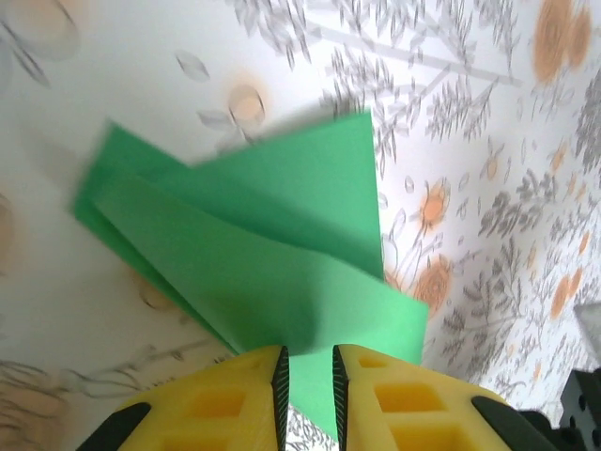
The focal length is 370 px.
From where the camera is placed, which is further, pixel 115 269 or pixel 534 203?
pixel 534 203

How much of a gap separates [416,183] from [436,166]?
0.013m

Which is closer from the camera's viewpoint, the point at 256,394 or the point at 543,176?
the point at 256,394

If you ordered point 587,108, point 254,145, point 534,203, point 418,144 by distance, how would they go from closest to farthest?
point 254,145
point 418,144
point 534,203
point 587,108

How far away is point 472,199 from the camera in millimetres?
164

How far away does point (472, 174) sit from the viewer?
15.8 centimetres

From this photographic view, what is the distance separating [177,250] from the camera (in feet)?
0.219

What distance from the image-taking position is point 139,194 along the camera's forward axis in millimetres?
64

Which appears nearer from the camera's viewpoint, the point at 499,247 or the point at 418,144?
the point at 418,144

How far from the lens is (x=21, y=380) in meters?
0.066

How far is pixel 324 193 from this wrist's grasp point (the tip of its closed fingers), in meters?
0.044

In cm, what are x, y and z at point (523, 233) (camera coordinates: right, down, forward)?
(13.0, 0.4, 21.5)

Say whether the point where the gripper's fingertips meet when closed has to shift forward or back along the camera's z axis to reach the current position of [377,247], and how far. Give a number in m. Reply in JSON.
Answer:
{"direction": "forward", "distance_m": 0.029}

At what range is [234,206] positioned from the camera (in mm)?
82

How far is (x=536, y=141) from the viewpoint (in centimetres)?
19.7

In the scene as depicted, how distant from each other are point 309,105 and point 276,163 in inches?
0.70

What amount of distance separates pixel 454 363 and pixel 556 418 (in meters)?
0.338

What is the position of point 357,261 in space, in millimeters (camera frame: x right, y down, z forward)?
(17, 11, 118)

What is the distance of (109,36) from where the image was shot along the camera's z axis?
2.48 inches

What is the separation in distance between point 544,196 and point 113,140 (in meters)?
0.242

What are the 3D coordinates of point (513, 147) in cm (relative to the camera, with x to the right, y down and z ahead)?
(10.3, -3.9, 17.9)

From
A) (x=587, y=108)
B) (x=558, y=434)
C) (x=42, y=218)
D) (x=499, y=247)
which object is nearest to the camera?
(x=42, y=218)

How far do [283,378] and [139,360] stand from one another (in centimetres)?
3.2

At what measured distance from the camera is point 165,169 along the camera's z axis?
7.4 cm

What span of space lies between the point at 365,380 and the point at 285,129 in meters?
0.060

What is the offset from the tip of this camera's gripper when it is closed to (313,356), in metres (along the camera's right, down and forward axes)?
(0.001, -0.001, 0.001)

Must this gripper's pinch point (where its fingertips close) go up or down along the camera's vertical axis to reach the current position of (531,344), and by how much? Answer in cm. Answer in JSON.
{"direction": "down", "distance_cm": 5.7}
